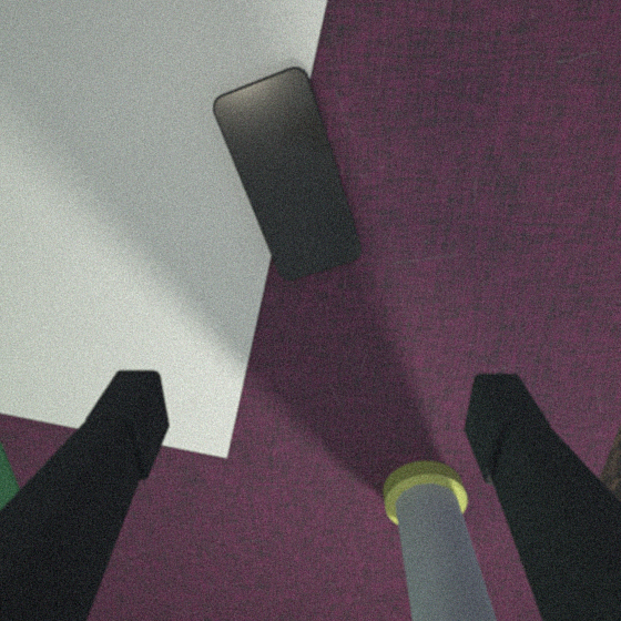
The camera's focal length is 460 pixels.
To line the gripper up with the phone near (x=288, y=172), it should move 2.3 centimeters to the left and 0.0 centimeters up.
To line the gripper up with pixel (x=401, y=54), it should move 5.9 centimeters to the right and 8.1 centimeters up.
The distance separating pixel (x=336, y=337) from the fingertips is 32.6 centimeters.
Measured along the approach axis, the fingertips are short of the phone near (x=288, y=172) by 27.9 centimeters.
Centering the tool tip on pixel (x=163, y=319) calls for a sideways translation of 14.4 centimeters to the left.
The along-axis distance from the fingertips to pixel (x=401, y=54) works out to 28.9 centimeters.
